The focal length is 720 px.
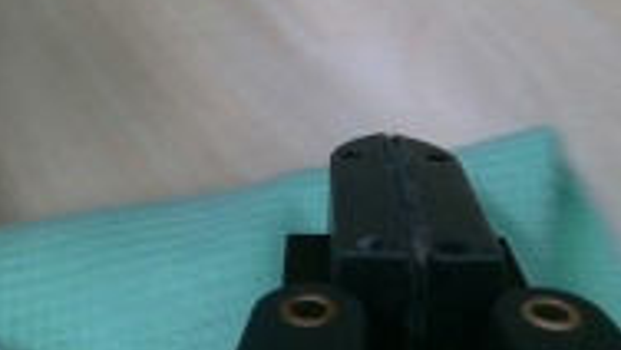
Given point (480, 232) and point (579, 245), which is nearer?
point (480, 232)

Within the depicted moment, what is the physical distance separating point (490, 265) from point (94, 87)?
0.113 metres

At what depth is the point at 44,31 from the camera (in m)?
0.169

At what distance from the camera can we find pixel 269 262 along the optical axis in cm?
10.2

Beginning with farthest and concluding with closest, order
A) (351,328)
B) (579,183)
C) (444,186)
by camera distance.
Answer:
(579,183) → (444,186) → (351,328)

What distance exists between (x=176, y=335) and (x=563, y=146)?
86 millimetres

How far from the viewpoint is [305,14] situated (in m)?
0.163

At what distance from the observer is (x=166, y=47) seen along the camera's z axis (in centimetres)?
16.3

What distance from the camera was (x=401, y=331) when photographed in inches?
2.97

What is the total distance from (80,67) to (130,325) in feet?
0.276

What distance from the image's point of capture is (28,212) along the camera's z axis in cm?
14.9

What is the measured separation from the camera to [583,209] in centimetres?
13.6

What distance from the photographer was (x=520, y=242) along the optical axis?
11.2 cm

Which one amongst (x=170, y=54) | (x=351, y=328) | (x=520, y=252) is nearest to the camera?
(x=351, y=328)

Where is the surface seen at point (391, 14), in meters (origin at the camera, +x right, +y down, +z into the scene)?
(0.018, -0.036, 0.160)

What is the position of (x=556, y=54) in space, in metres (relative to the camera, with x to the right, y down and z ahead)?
(0.053, -0.026, 0.152)

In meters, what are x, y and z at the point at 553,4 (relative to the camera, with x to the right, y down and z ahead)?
(0.054, -0.038, 0.157)

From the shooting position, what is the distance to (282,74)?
0.157 metres

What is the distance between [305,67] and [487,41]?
0.040 metres

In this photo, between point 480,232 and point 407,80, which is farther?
point 407,80

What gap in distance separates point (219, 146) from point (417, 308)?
0.084 m

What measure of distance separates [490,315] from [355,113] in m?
0.085

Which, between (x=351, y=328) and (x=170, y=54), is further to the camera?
(x=170, y=54)
